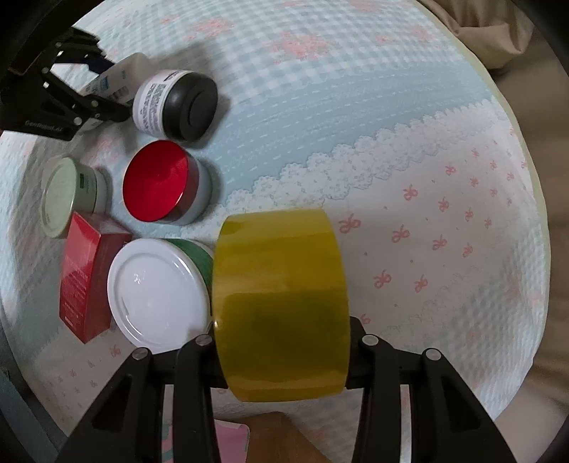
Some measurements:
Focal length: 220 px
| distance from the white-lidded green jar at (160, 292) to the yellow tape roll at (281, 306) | 7.0 cm |
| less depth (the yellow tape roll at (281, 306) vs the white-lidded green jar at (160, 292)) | the yellow tape roll |
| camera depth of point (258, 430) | 12.4 cm |
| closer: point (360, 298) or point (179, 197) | point (179, 197) |
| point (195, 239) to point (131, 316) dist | 7.2 cm |
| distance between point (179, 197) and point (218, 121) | 8.0 cm |
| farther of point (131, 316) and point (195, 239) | point (195, 239) |
